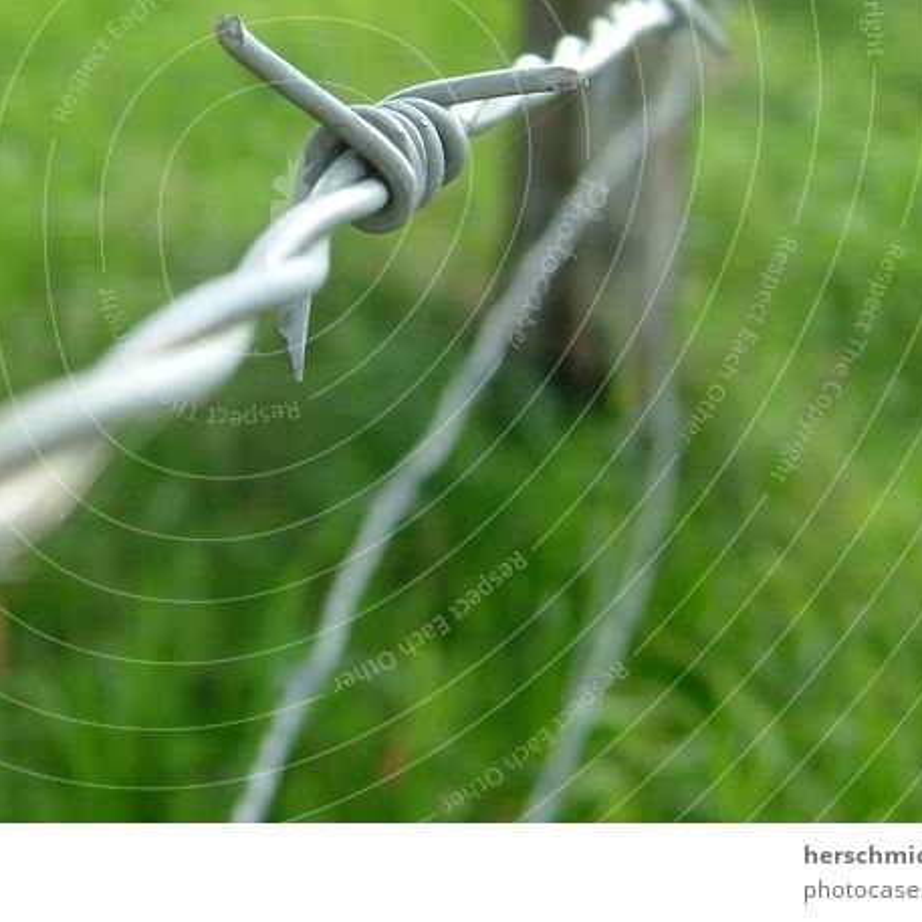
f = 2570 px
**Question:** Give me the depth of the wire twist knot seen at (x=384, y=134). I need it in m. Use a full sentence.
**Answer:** Relative to the camera, the wire twist knot seen at (x=384, y=134) sits at a depth of 0.203 m.

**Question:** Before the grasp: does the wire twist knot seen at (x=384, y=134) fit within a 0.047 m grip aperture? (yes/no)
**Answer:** yes

